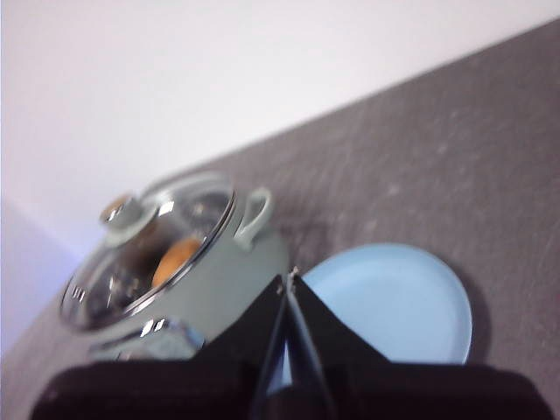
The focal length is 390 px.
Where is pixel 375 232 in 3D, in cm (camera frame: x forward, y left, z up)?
(47.2, -10.6, -2.8)

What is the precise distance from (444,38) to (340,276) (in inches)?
19.69

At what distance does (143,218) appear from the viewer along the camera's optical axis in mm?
432

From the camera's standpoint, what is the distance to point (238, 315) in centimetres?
39.4

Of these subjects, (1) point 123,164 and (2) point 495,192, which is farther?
(1) point 123,164

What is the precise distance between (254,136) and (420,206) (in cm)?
56.3

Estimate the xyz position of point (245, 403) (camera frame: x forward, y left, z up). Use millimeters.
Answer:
(62, 7, -31)

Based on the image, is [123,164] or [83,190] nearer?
[123,164]

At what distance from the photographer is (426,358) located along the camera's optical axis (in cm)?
32.0

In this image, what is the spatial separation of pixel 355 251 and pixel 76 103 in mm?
911

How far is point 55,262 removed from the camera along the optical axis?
4.559 ft

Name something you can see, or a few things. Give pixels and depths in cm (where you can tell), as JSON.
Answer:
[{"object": "brown-tan potato", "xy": [177, 259]}, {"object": "plate", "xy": [394, 306], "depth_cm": 37.3}]

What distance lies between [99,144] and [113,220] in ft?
2.57

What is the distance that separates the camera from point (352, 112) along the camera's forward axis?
2.509 feet

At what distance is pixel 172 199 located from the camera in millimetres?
530

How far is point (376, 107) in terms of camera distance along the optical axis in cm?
72.3

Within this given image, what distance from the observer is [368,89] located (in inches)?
31.12

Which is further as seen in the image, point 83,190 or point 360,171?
point 83,190
